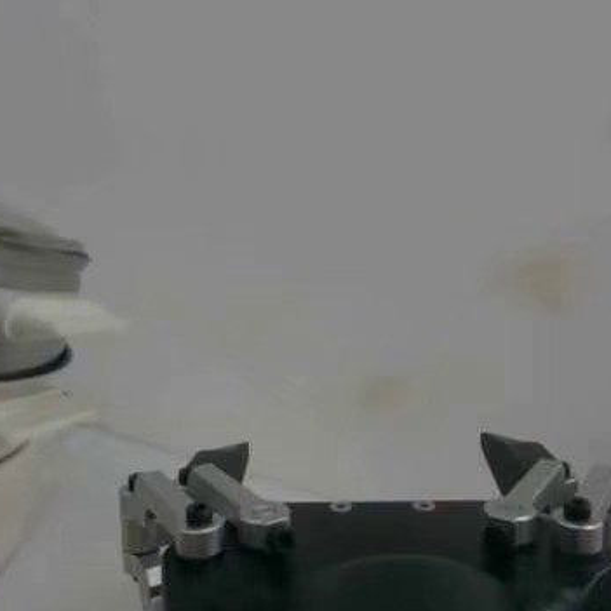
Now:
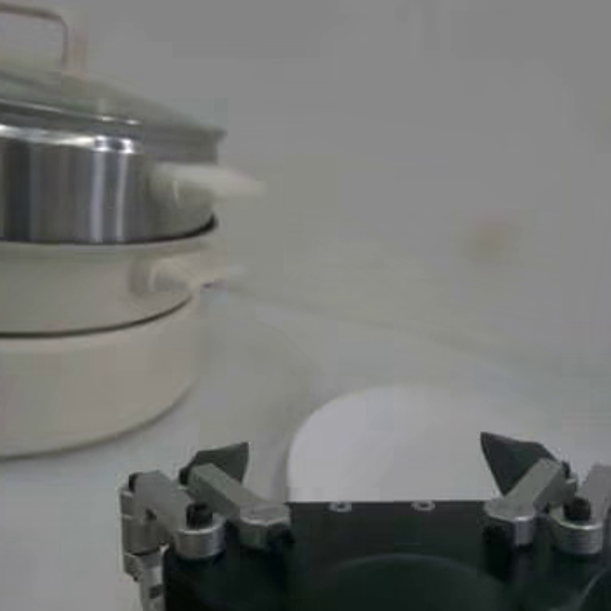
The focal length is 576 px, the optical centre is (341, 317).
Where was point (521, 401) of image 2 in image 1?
hidden
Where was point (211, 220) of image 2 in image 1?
[61, 356]
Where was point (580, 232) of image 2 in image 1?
[471, 386]
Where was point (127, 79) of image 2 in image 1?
[13, 193]
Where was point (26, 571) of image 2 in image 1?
out of view
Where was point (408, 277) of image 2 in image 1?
[296, 423]
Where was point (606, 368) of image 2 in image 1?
hidden
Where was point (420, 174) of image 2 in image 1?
[314, 318]
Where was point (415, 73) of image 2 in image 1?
[314, 220]
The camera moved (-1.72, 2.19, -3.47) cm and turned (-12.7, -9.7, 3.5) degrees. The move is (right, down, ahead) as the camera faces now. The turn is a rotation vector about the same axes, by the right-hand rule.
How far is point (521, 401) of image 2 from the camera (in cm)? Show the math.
Match in image 1: hidden, so can't triangulate
Depth by eye ≈ 59.9 cm
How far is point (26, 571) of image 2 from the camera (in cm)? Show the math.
Match in image 1: out of view, so can't triangulate
Depth by eye ≈ 29.2 cm
